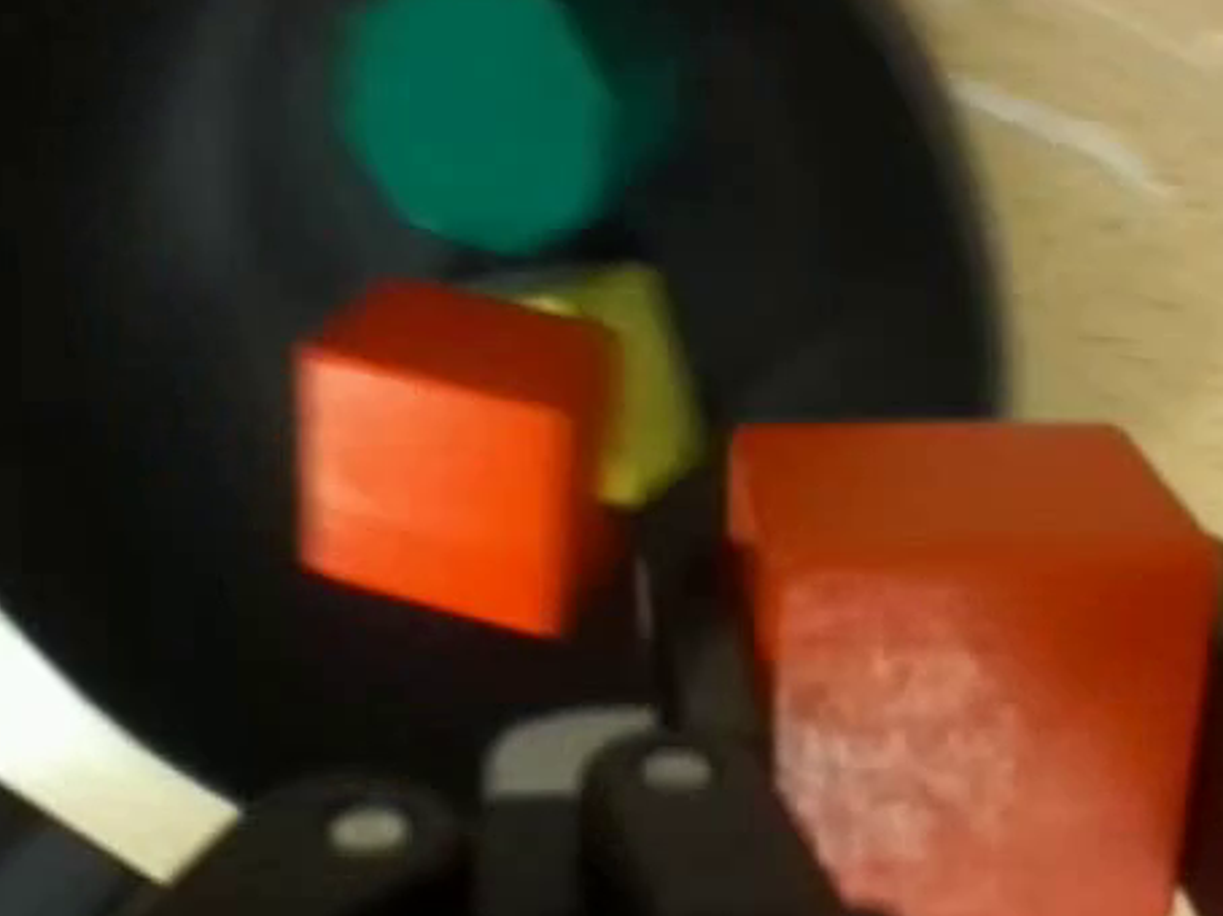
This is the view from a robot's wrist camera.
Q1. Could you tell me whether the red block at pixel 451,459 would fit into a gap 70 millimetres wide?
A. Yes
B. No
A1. A.

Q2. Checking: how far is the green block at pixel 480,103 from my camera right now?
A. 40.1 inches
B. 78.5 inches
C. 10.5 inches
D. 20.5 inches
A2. C.

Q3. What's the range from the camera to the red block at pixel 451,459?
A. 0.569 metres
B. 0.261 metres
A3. B.

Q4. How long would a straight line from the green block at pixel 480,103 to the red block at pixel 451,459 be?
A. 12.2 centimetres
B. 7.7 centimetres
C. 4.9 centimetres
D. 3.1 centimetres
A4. C.

